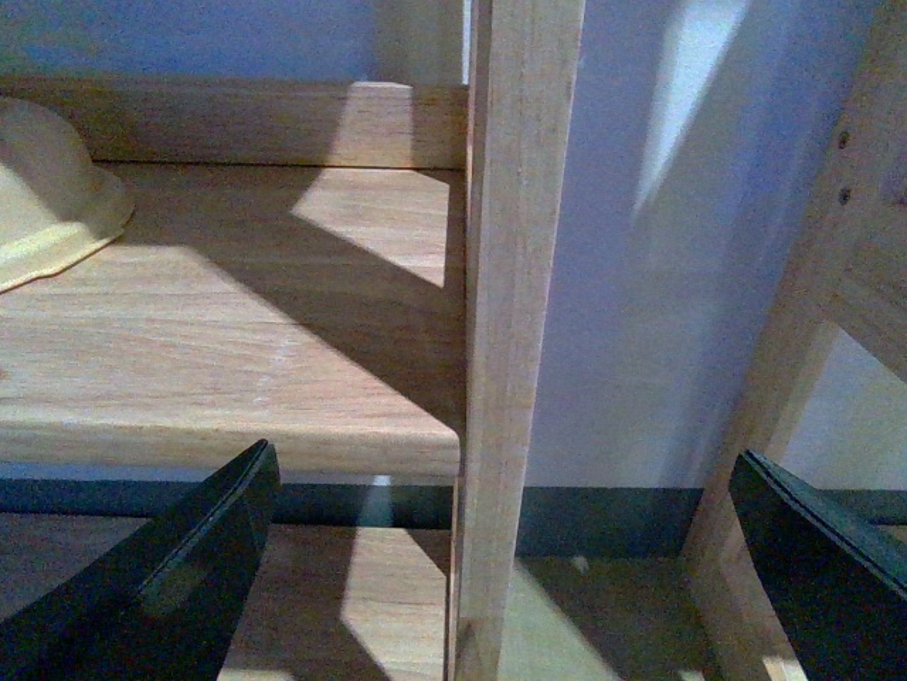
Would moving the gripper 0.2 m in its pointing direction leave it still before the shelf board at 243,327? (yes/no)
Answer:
No
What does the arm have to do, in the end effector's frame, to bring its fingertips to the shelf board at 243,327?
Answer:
Left 0.093 m, down 0.036 m, forward 0.123 m
